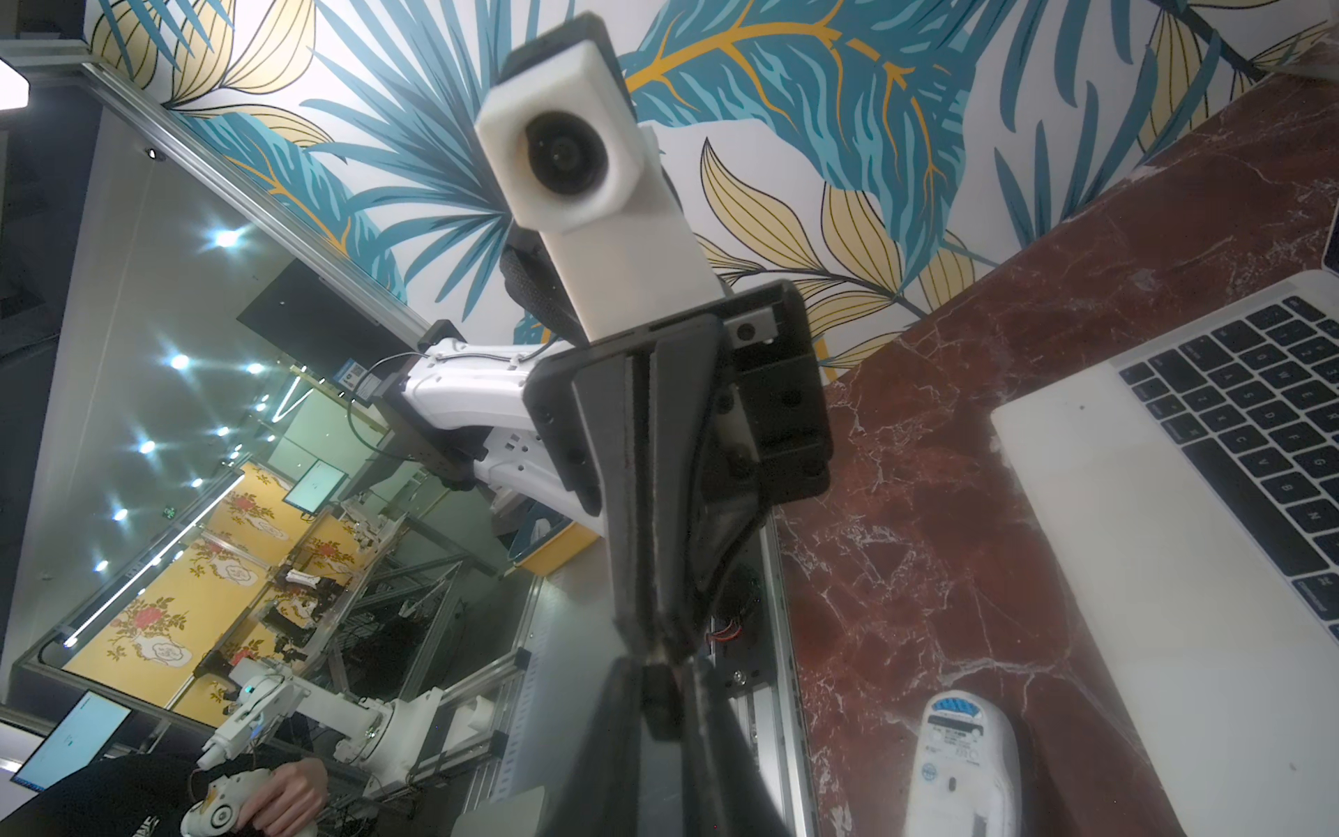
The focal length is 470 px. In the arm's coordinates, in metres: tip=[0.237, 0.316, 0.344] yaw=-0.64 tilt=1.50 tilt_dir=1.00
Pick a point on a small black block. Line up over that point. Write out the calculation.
Small black block: pixel (657, 700)
Going straight down, the gripper lands at: (661, 681)
Offset right in the picture: about 0.005 m
Offset up in the picture: about -0.008 m
Picture right, in the arm's axes = (cos(yaw), sin(yaw)) = (cos(-0.64), sin(-0.64)) = (0.802, -0.597)
Picture up, in the arm's axes = (-sin(yaw), cos(yaw)) = (0.597, 0.802)
Move = offset right * picture right + offset up * picture up = 0.005 * (0.802, -0.597) + (-0.008) * (0.597, 0.802) = (-0.001, -0.009) m
Target = tip + move = (0.237, 0.316) + (-0.001, -0.009) = (0.236, 0.307) m
Length of the move = sqrt((-0.001)^2 + (-0.009)^2) = 0.009 m
Lined up before the move (within 0.02 m)? 0.009 < 0.02, so yes
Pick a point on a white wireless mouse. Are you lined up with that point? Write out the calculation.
White wireless mouse: pixel (959, 769)
Going straight down, the gripper lands at: (661, 681)
Offset right in the picture: about -0.025 m, after correcting for the viewing angle (in raw pixels, the point is right of the landing spot)
Offset up in the picture: about 0.089 m, after correcting for the viewing angle (in raw pixels, the point is below the landing spot)
Picture right, in the arm's axes = (cos(yaw), sin(yaw)) = (cos(-0.64), sin(-0.64)) = (0.802, -0.597)
Picture up, in the arm's axes = (-sin(yaw), cos(yaw)) = (0.597, 0.802)
Move = offset right * picture right + offset up * picture up = -0.025 * (0.802, -0.597) + 0.089 * (0.597, 0.802) = (0.033, 0.086) m
Target = tip + move = (0.237, 0.316) + (0.033, 0.086) = (0.270, 0.402) m
Length of the move = sqrt(0.033^2 + 0.086^2) = 0.092 m
Lined up (within 0.02 m)? 0.092 >= 0.02, so no
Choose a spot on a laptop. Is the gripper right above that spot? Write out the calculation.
Laptop: pixel (1159, 506)
Going straight down, the gripper lands at: (661, 681)
Offset right in the picture: about 0.163 m
Offset up in the picture: about 0.188 m
Picture right, in the arm's axes = (cos(yaw), sin(yaw)) = (cos(-0.64), sin(-0.64)) = (0.802, -0.597)
Picture up, in the arm's axes = (-sin(yaw), cos(yaw)) = (0.597, 0.802)
Move = offset right * picture right + offset up * picture up = 0.163 * (0.802, -0.597) + 0.188 * (0.597, 0.802) = (0.243, 0.053) m
Target = tip + move = (0.237, 0.316) + (0.243, 0.053) = (0.480, 0.369) m
Length of the move = sqrt(0.243^2 + 0.053^2) = 0.249 m
Lined up (within 0.02 m)? 0.249 >= 0.02, so no
